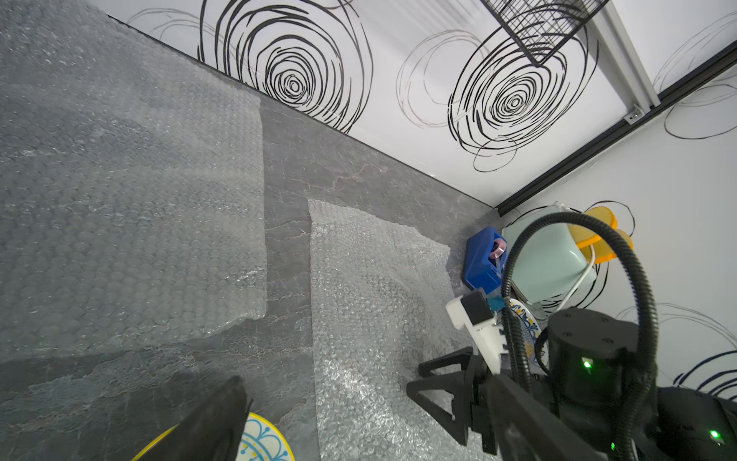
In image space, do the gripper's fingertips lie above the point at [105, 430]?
yes
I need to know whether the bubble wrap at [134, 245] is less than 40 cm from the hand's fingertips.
yes
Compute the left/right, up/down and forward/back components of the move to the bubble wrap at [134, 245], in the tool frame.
22.0 cm left, 3.3 cm down, 15.1 cm forward
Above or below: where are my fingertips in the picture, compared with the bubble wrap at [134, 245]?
below
